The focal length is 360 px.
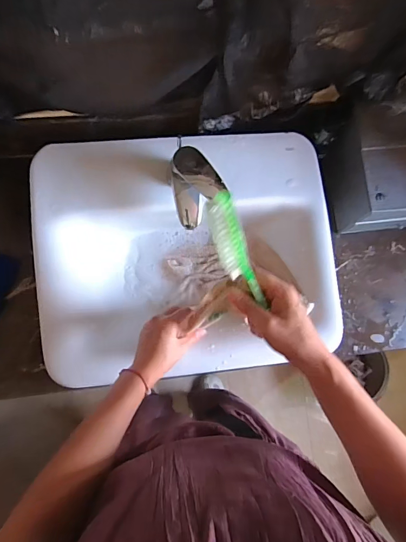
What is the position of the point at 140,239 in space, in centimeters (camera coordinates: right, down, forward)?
(-13.0, -6.1, 76.6)

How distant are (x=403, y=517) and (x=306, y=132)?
0.656 metres

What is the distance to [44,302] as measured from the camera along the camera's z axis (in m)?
0.624

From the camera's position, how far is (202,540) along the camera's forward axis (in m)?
0.220

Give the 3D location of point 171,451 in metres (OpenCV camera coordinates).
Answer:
(-0.035, 0.201, 0.382)

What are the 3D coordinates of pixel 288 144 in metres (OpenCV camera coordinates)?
(0.164, -0.236, 0.735)

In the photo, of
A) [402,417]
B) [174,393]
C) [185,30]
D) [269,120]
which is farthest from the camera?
[402,417]

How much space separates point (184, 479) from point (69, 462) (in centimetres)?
14.2

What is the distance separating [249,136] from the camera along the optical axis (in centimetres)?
72.8

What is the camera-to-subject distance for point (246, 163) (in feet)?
2.347

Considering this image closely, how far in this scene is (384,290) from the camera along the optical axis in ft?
2.606

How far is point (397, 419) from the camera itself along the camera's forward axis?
5.073 feet

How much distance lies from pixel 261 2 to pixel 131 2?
153 millimetres

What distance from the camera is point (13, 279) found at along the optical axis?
2.795 ft

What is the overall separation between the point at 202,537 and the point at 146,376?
11.20 inches

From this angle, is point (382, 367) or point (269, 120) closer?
point (269, 120)

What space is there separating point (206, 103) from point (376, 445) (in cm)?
56.9

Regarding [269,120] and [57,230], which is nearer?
[57,230]

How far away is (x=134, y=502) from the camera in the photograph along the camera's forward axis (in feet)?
0.914

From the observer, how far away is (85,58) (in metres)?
0.531

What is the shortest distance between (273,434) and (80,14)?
59.4 cm

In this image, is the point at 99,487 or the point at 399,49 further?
the point at 399,49

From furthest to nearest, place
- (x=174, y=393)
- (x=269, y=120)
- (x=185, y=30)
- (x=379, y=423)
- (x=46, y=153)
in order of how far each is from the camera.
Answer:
1. (x=174, y=393)
2. (x=269, y=120)
3. (x=46, y=153)
4. (x=185, y=30)
5. (x=379, y=423)
